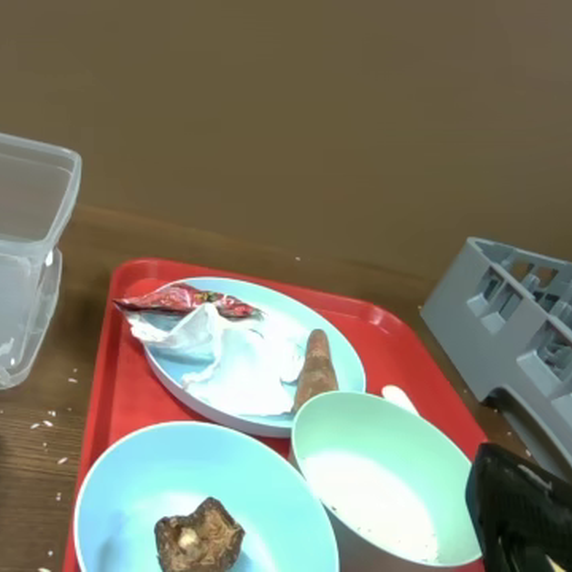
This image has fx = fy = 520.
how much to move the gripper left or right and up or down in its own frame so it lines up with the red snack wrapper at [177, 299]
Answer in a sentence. Move the gripper 3.6 cm to the left and 11.9 cm down.
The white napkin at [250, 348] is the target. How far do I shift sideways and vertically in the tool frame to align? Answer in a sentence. The gripper should go 2.2 cm to the right and 15.3 cm down.
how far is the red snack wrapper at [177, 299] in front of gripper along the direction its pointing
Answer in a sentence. The approach-axis offset between the TCP and the red snack wrapper at [177, 299] is 29.7 cm.
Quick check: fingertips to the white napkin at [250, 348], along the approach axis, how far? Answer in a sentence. Only counting the approach direction, the white napkin at [250, 348] is forward of the fingertip plane by 27.8 cm.
